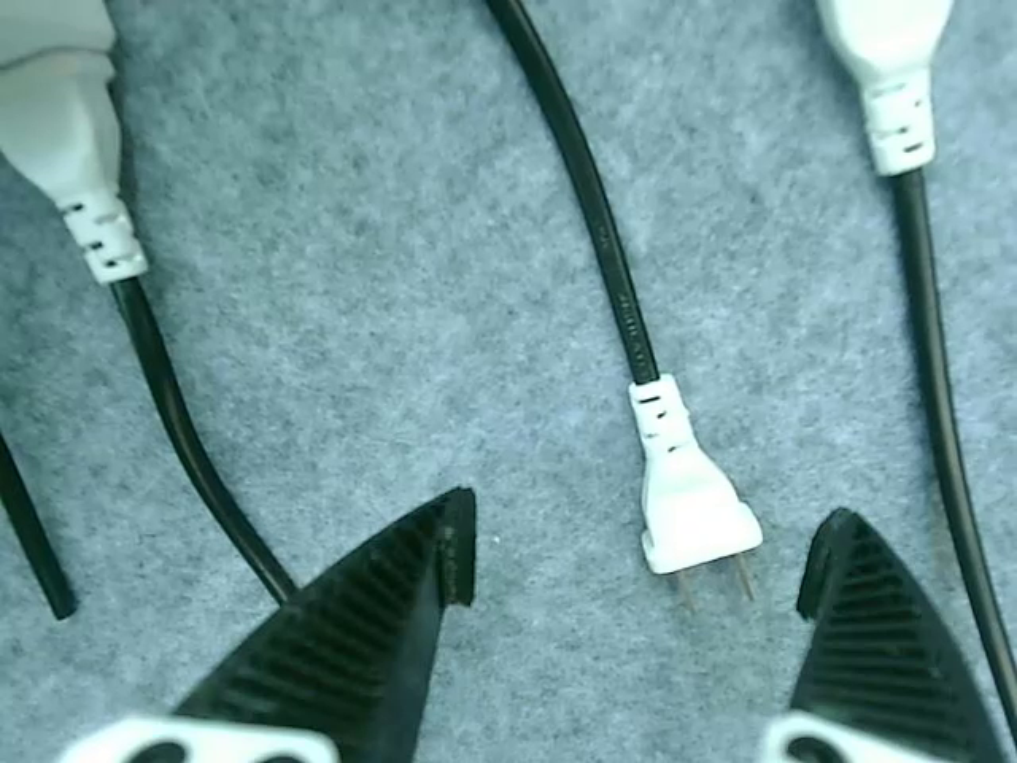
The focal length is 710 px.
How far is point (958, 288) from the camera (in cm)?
14.2
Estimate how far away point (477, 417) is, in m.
0.156
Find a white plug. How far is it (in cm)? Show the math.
Pixel: (696, 517)
Edges: (650, 384), (709, 560)
Size in pixels = sqrt((709 - 650)^2 + (560 - 384)^2) = 186 px
Physical size: about 3.8 cm
Depth = focal length * physical size / size in pixels = 710 * 3.8 / 186 = 14.5 cm
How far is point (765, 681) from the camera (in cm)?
17.3
